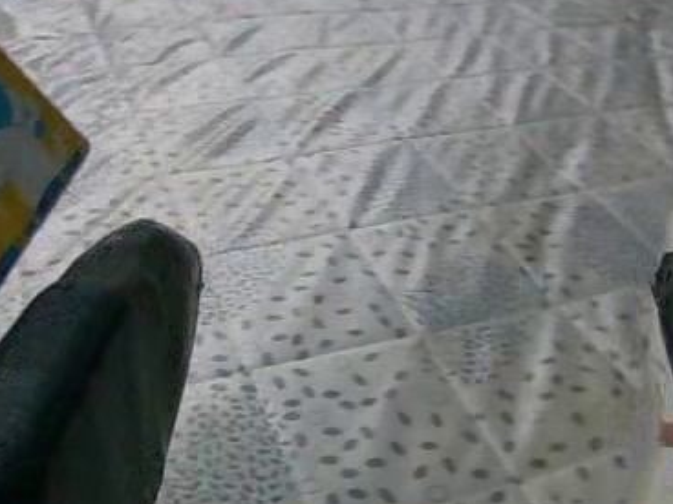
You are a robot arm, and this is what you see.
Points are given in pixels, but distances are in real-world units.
The direct distance between pixel (200, 141) and pixel (125, 55) works out to 18.5 cm.
Looking through the camera, pixel (125, 55) is about 70.5 cm away.
Pixel (355, 26) lies at roughly 78.6 cm from the camera.
The distance between the lens and pixel (555, 225) is 51.4 cm.
The distance of pixel (114, 145) from pixel (555, 225) is about 33.1 cm.
The segment joining pixel (613, 178) and pixel (282, 28) has a length of 38.6 cm.
